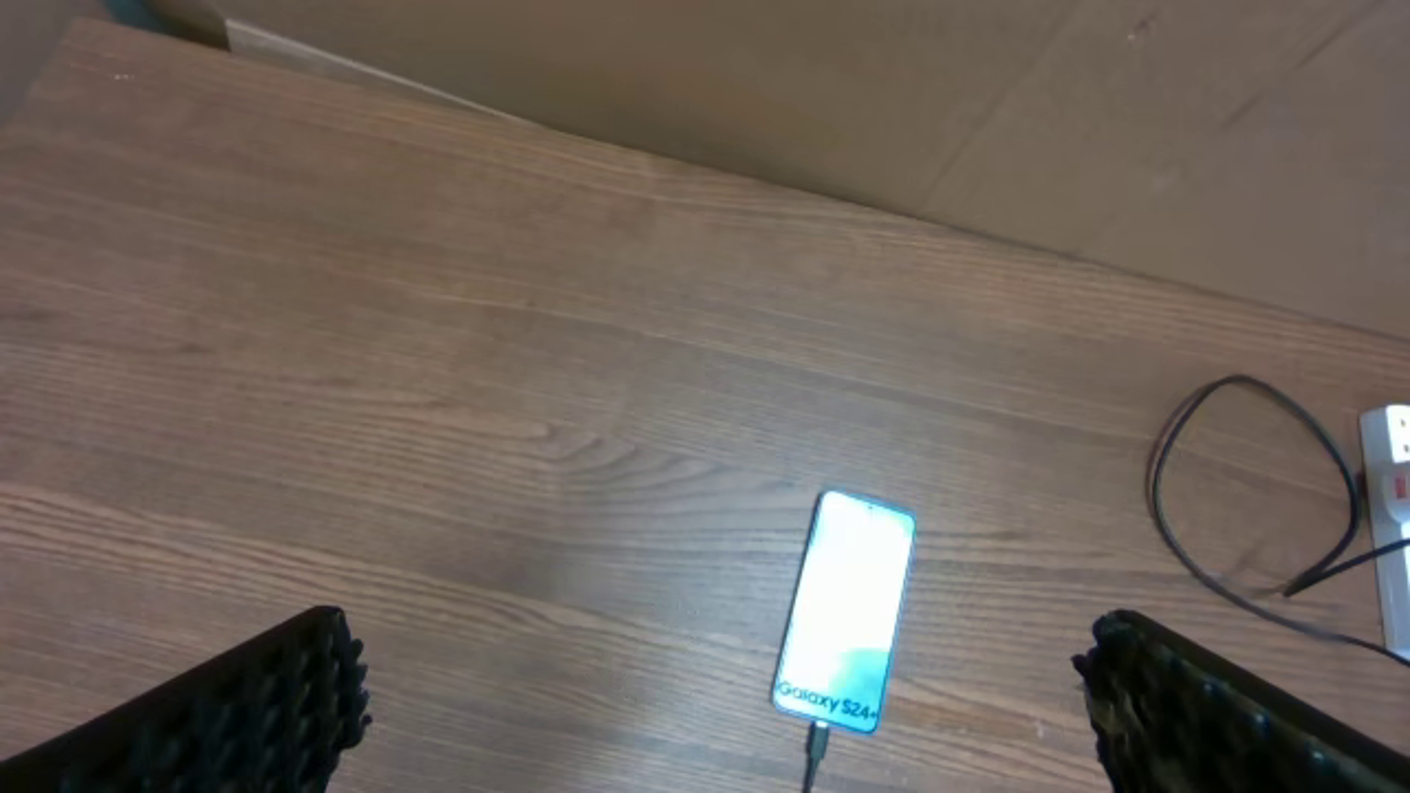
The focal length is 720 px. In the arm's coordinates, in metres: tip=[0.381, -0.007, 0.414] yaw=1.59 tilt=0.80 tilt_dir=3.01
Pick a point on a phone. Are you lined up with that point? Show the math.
Phone: pixel (840, 639)
Going straight down, the gripper lands at: (611, 643)
Offset right in the image ~ 0.159 m
Offset up in the image ~ 0.003 m
Image right, in the arm's axes = (cos(yaw), sin(yaw)) = (cos(1.59), sin(1.59)) = (-0.019, 1.000)
Image up, in the arm's axes = (-sin(yaw), cos(yaw)) = (-1.000, -0.019)
Move = offset right * image right + offset up * image up = 0.159 * (-0.019, 1.000) + 0.003 * (-1.000, -0.019) = (-0.006, 0.159) m
Goal = tip + move = (0.381, -0.007) + (-0.006, 0.159) = (0.375, 0.152) m
Length of the move = sqrt((-0.006)**2 + 0.159**2) = 0.159 m
Lined up (within 0.02 m)? 0.159 >= 0.02, so no
